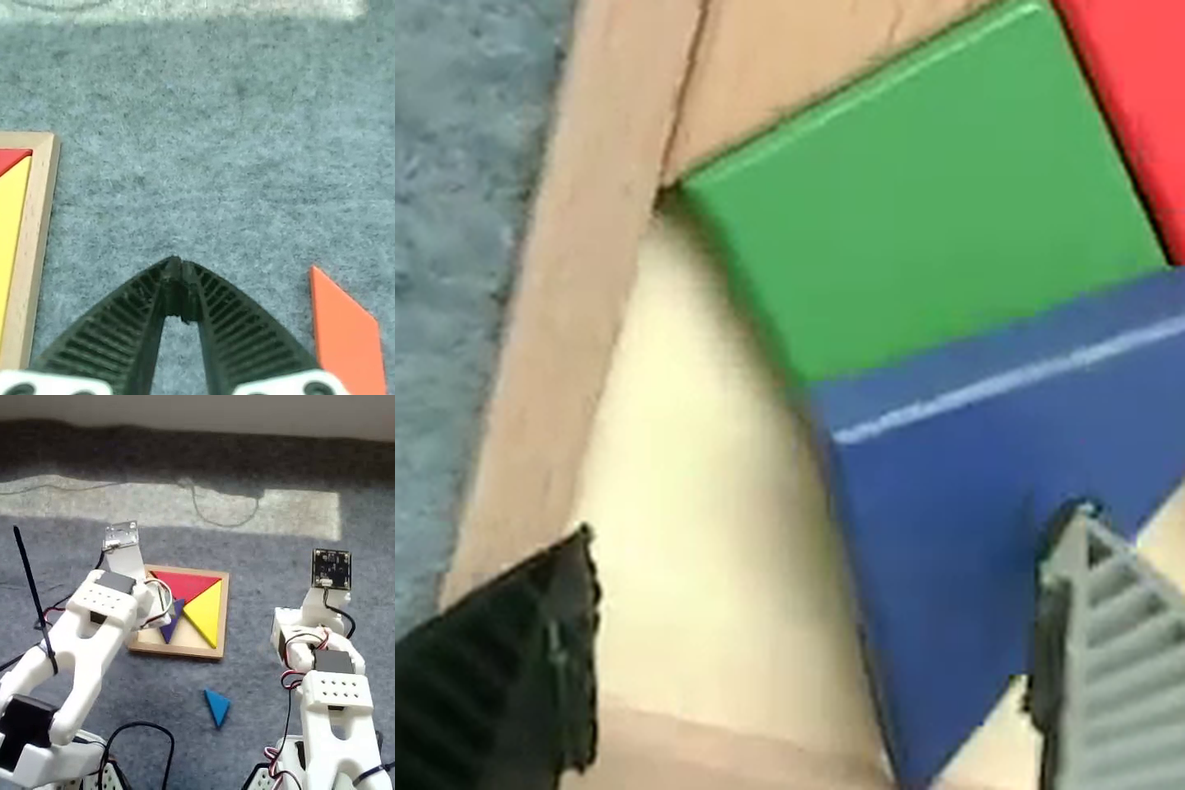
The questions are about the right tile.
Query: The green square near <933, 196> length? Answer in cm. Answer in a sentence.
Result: I'd guess 3.6 centimetres.
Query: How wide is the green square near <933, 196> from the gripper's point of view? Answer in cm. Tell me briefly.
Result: 2.5 centimetres or so.
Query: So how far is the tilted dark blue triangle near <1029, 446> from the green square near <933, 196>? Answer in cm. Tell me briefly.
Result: Around 2.4 centimetres.
